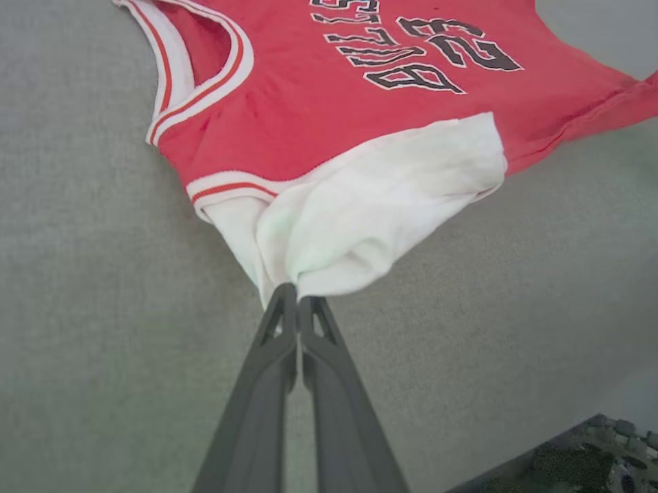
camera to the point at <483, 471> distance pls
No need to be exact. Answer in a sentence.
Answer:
The range from the camera to the point at <483, 471> is 20 cm.
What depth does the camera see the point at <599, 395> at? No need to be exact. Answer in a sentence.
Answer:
Looking through the camera, the point at <599, 395> is about 24 cm away.
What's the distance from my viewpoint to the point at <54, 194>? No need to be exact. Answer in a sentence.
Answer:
The point at <54, 194> sits 19 cm from the camera.
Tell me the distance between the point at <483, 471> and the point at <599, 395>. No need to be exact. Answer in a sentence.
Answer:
Taking depth into account, the point at <483, 471> and the point at <599, 395> are 10 cm apart.
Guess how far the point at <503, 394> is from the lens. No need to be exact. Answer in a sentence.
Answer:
The distance between the lens and the point at <503, 394> is 22 cm.
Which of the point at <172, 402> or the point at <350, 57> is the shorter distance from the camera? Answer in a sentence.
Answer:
Of the point at <172, 402> and the point at <350, 57>, nearest the camera position is the point at <172, 402>.
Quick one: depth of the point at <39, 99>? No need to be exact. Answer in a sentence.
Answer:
The distance between the lens and the point at <39, 99> is 21 cm.
